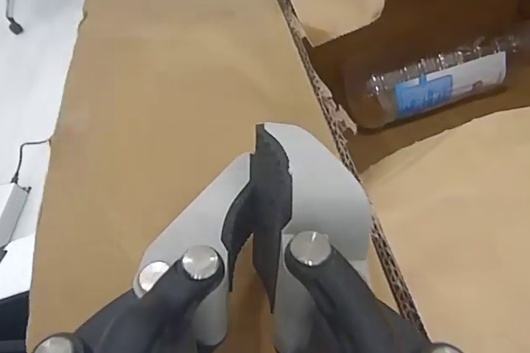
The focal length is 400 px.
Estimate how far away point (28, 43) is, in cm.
186.2
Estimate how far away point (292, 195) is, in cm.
9.6
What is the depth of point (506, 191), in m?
0.14
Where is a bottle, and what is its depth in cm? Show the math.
Position in the image: (460, 74)
Edge pixels: (451, 51), (465, 100)
Span in the image = √((465 - 451)² + (100 - 51)²) = 51 px
Physical span ≈ 4.4 cm
Distance = focal length × physical span / span in the image = 400 × 4.4 / 51 = 34.5 cm
